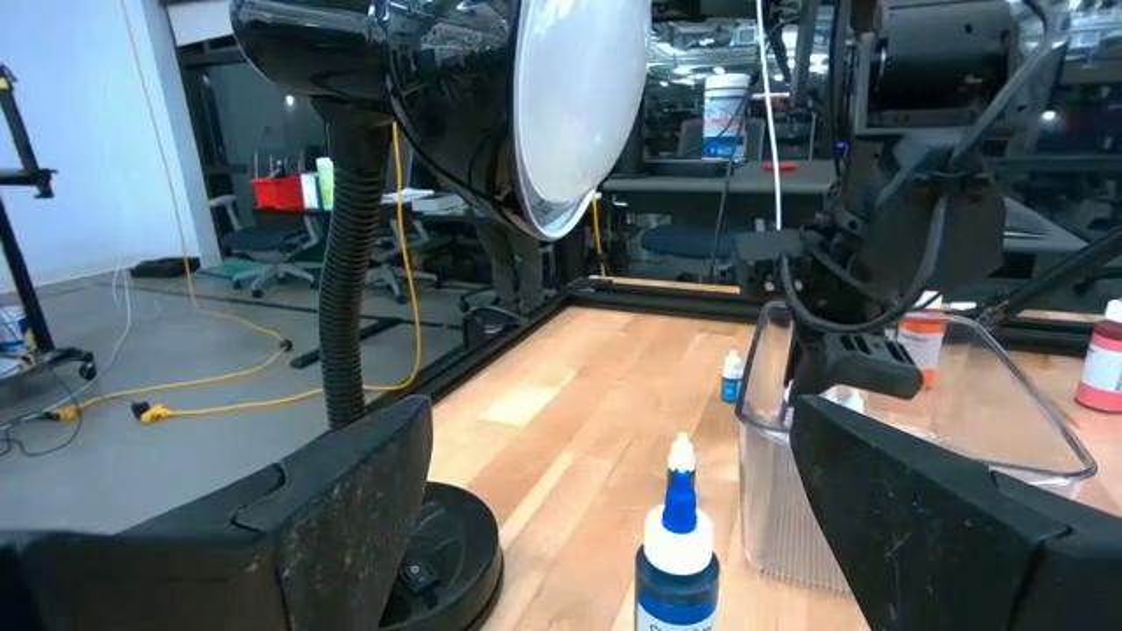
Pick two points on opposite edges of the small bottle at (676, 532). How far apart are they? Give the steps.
Actual size: about 2.6 cm
Endpoints: (645, 531), (711, 534)
Apparent size = sqrt((711 - 645)^2 + (534 - 531)^2) = 66 px
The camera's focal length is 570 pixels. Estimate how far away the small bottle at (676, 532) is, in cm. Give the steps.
Depth = focal length * actual size / apparent size = 570 * 2.6 / 66 = 22.5 cm
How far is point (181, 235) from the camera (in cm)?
334.7
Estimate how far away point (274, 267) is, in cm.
273.7
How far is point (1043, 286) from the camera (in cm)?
60.4
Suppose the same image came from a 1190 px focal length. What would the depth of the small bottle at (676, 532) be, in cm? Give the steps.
Depth = focal length * actual size / apparent size = 1190 * 2.6 / 66 = 46.9 cm
